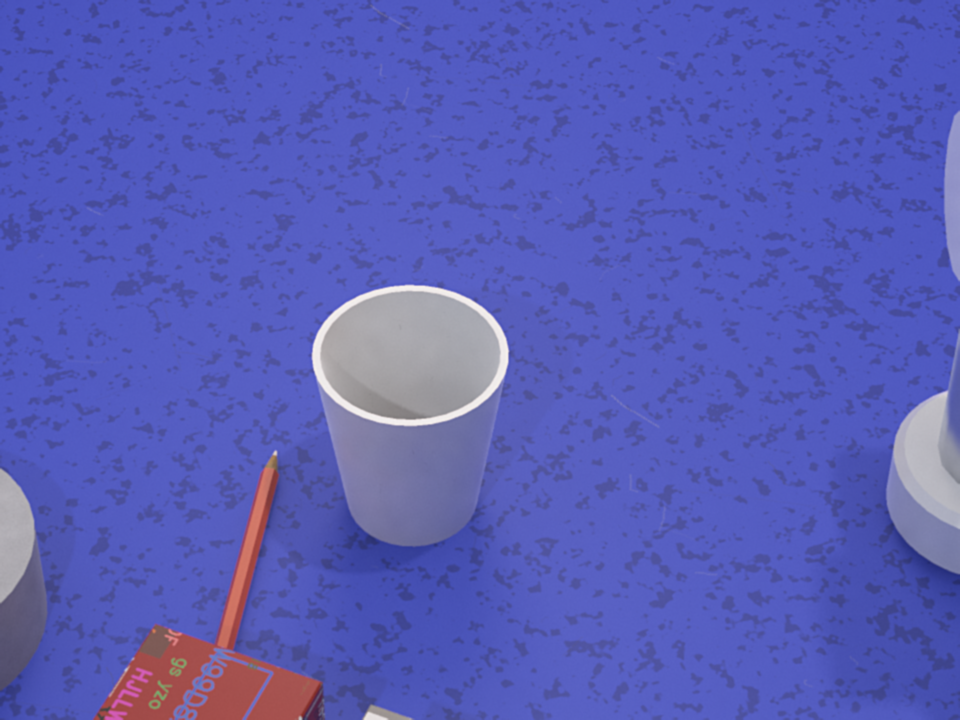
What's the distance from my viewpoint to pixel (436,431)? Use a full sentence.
From the lens, pixel (436,431) is about 107.5 cm away.

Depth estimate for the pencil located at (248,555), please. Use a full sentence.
Measured from the camera, the pencil located at (248,555) is 112.6 cm away.

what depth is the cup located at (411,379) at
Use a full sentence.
The cup located at (411,379) is at a depth of 115.1 cm.

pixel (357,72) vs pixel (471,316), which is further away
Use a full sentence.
Of pixel (357,72) and pixel (471,316), the one sitting further away is pixel (357,72).

